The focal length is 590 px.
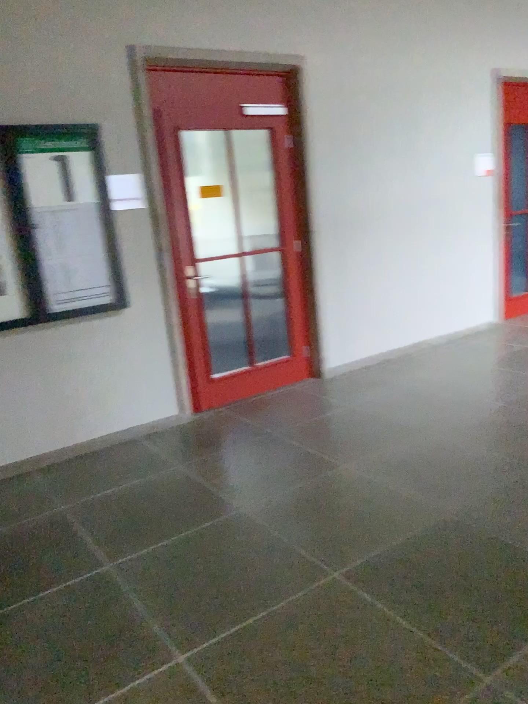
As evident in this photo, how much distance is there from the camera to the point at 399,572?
2.27 m

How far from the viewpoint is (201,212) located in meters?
4.23

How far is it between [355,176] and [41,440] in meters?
3.17

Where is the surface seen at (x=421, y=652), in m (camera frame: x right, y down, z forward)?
(0.50, 0.98, 1.87)

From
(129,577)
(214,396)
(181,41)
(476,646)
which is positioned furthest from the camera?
(214,396)

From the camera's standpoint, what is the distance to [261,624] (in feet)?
6.75

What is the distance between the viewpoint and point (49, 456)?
144 inches

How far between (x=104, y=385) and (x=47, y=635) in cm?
194

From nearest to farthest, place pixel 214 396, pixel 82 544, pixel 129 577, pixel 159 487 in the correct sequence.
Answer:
1. pixel 129 577
2. pixel 82 544
3. pixel 159 487
4. pixel 214 396

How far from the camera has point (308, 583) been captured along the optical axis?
2.25 meters

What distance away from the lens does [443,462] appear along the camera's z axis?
3.13 meters

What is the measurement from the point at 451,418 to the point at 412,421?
24 centimetres

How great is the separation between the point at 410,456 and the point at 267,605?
1.39 meters

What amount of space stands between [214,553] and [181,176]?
2.61 meters

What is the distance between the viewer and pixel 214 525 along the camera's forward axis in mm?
2730

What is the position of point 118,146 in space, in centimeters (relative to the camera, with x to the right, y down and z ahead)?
(-91, -125, 369)

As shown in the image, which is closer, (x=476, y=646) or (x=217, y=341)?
(x=476, y=646)

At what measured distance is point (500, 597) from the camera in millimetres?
2080

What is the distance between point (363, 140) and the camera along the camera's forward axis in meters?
4.85

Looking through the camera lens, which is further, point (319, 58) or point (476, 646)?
point (319, 58)

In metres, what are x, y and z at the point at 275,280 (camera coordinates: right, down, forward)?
(0.10, -0.52, 4.78)

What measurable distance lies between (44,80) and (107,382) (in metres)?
1.86

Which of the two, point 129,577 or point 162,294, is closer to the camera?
point 129,577
